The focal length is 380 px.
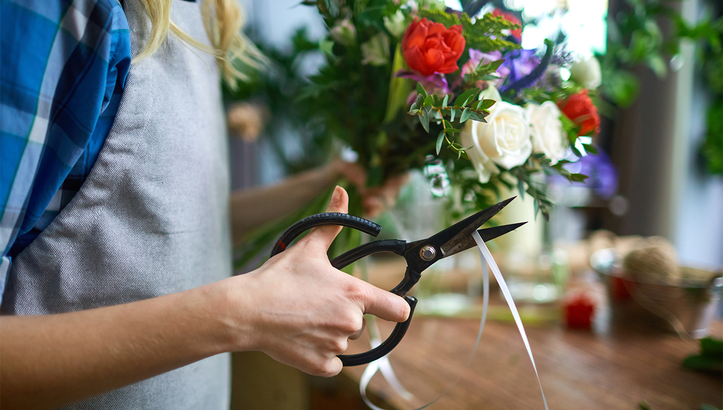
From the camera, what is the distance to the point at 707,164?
120cm

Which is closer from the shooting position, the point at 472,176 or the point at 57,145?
the point at 57,145

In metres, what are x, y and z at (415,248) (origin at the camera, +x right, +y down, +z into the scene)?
(0.05, 0.04, 0.38)

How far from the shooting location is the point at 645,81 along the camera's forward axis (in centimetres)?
121

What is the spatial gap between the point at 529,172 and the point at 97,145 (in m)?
0.45

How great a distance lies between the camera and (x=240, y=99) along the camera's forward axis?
1.43 meters

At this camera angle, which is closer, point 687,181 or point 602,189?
point 687,181

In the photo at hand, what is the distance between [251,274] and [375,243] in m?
0.12

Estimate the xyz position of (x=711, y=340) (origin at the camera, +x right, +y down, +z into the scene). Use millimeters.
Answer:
(538, 208, 588)

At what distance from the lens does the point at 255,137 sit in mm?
1468

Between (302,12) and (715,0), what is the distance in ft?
5.99

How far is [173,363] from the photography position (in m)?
0.30

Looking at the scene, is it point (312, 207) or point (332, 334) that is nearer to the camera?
point (332, 334)

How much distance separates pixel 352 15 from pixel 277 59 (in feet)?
3.37

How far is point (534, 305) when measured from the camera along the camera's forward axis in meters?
0.84

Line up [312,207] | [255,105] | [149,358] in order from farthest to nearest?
1. [255,105]
2. [312,207]
3. [149,358]

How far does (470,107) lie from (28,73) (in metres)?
0.36

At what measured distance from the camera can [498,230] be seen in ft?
1.22

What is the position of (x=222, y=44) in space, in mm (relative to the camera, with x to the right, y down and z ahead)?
(-193, -224, 533)

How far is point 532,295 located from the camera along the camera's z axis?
0.88 meters

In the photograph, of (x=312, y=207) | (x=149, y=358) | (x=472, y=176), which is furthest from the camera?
(x=312, y=207)

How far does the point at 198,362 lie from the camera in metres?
0.44

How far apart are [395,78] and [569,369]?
0.53m
